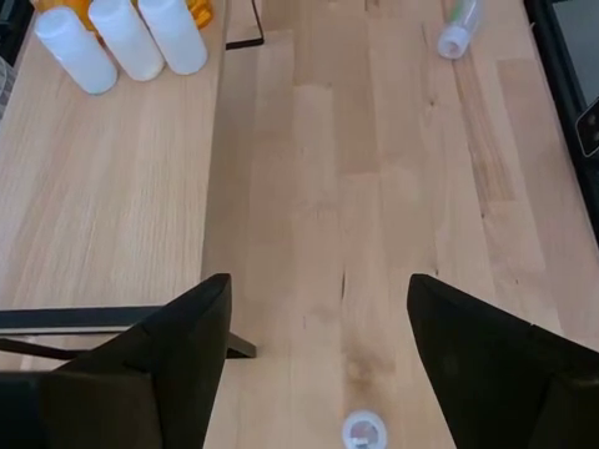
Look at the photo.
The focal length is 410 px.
State whether the small bottle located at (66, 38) appears to the right or left of the fingertips in the image.
Answer:
left
Which way in the image should the gripper move, vertically, to back off from the small bottle? Reply with up or down.
Answer:
down
